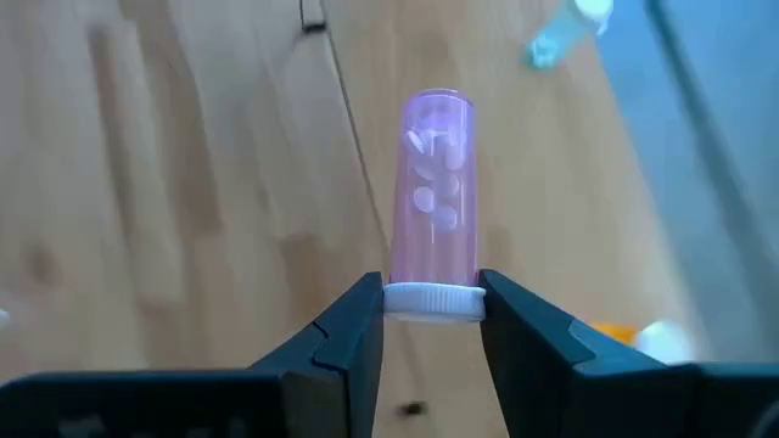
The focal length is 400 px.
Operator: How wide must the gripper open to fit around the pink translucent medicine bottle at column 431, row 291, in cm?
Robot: Around 2.3 centimeters
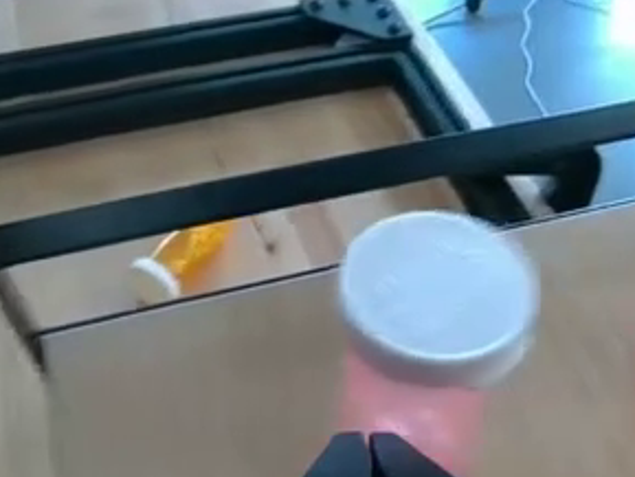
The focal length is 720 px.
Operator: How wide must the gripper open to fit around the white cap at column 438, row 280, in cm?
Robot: Around 2.7 centimeters
